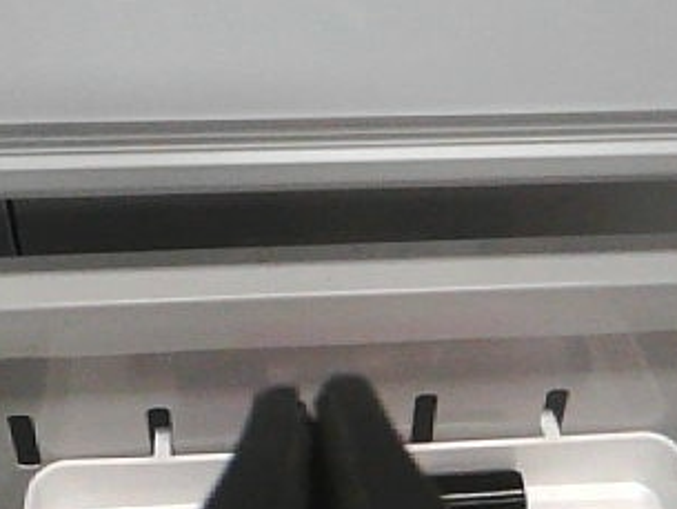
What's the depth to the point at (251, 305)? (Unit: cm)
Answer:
28.7 centimetres
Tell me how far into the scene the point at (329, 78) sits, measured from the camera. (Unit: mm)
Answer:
246 millimetres
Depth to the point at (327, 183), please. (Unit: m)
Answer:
0.259 metres
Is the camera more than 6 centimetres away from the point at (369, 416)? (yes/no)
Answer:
yes
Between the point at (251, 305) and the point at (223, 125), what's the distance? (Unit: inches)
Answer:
2.2 inches
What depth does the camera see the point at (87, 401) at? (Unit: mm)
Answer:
329 millimetres
